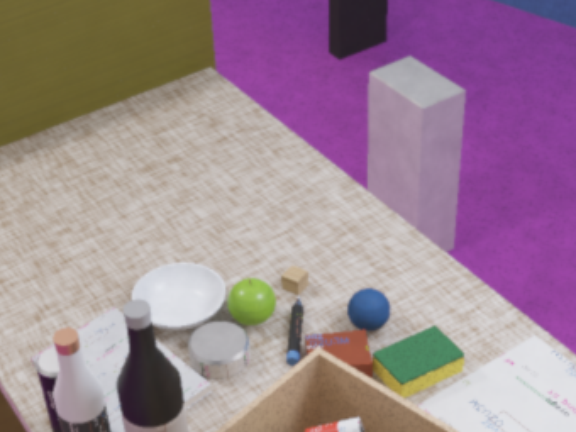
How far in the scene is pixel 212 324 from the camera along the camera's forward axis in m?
1.578

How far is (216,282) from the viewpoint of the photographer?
1.662 metres

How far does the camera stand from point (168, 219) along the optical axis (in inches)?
71.95

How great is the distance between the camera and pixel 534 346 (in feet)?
5.170

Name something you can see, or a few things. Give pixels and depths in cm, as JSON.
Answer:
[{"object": "bowl", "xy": [180, 295], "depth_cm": 167.4}, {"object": "marker", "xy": [295, 334], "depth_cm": 158.2}, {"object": "can", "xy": [219, 349], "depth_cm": 153.8}]

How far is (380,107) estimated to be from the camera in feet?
9.618

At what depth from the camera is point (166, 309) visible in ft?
5.419

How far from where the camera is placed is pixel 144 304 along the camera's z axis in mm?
1221

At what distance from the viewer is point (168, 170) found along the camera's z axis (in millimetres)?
1936
